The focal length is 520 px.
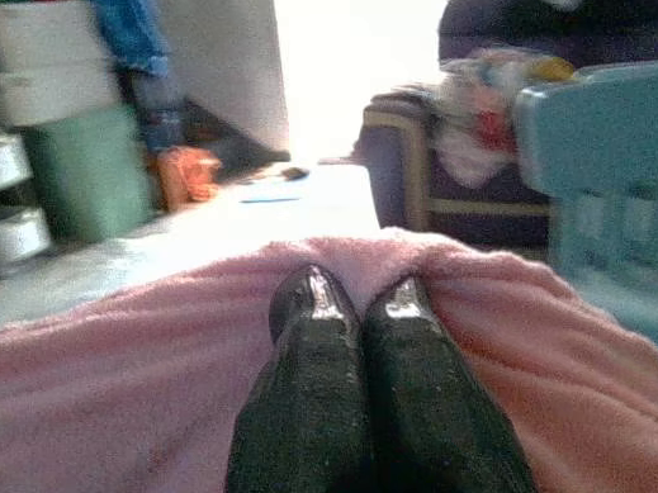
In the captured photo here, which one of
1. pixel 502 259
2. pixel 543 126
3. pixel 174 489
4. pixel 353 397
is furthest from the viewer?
pixel 543 126

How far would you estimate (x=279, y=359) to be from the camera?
68 mm

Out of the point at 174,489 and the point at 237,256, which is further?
the point at 237,256

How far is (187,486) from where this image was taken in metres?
0.09

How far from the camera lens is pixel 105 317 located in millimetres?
117

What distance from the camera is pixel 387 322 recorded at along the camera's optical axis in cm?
8.0

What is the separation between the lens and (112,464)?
88 millimetres

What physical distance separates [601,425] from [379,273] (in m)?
0.04

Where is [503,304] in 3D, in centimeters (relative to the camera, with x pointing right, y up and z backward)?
(3.4, -1.2, -10.2)

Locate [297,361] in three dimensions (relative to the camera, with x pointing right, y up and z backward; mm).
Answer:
(-4, -15, -65)

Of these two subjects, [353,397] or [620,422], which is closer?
[353,397]

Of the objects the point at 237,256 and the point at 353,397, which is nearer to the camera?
the point at 353,397

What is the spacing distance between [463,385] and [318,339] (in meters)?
0.02

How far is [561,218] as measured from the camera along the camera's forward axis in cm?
93.7

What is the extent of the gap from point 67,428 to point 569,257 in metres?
0.99

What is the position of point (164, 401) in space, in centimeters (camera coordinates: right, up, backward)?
(-3.1, -2.9, -9.5)

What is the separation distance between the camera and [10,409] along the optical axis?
0.10 metres

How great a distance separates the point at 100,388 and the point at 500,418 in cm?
7.3

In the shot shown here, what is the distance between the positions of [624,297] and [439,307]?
3.091 ft

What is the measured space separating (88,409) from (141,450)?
0.01m

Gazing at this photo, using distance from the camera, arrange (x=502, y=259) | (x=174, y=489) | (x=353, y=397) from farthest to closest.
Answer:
(x=502, y=259) > (x=174, y=489) > (x=353, y=397)

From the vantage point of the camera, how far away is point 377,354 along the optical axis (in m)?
0.07

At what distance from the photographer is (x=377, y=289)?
0.09 meters
